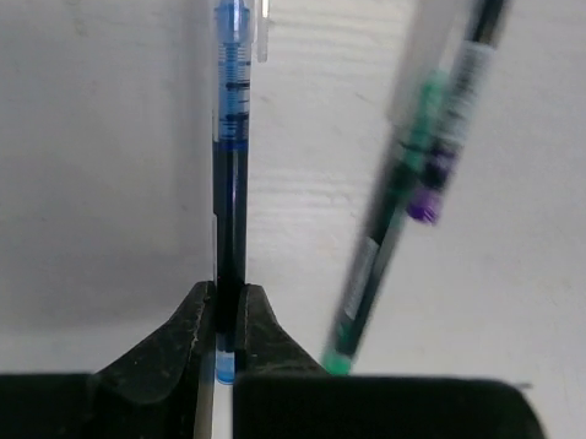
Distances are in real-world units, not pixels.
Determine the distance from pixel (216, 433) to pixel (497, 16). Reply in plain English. About 143 mm apart.
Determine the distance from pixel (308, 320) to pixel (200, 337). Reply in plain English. About 86 mm apart.
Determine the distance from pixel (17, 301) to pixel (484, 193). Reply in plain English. About 166 mm apart.
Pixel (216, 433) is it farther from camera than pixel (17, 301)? No.
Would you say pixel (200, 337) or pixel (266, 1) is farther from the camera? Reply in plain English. It would be pixel (266, 1).
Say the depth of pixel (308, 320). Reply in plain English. 179 mm from the camera.
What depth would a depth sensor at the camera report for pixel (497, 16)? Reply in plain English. Estimated at 153 mm.
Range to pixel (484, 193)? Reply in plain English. 180 mm.
